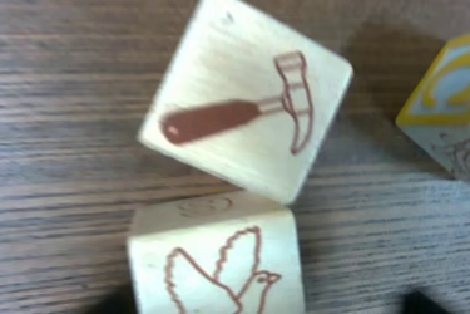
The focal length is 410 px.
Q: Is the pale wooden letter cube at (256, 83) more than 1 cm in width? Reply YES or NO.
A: YES.
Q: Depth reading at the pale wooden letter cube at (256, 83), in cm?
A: 7.4 cm, roughly.
